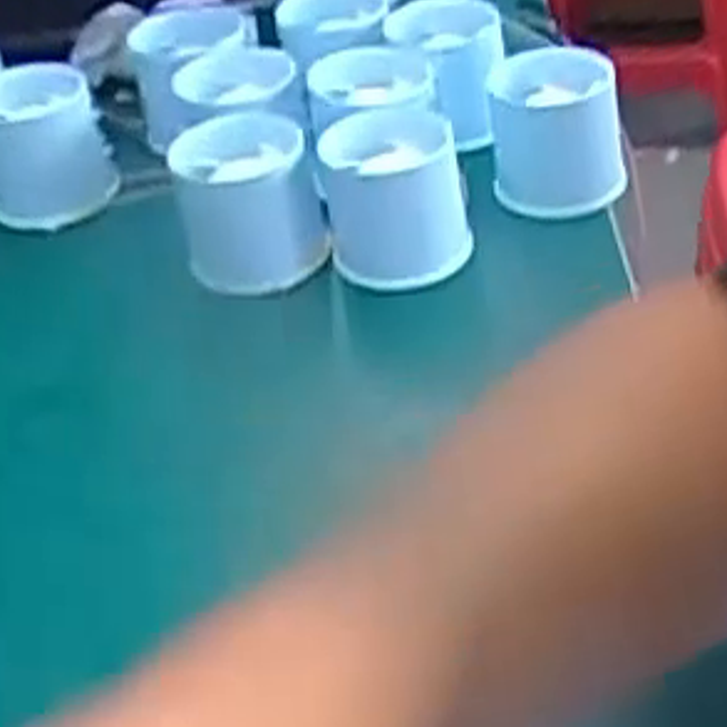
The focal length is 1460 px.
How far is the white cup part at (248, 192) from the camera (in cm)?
58.3
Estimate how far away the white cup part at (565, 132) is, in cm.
60.9
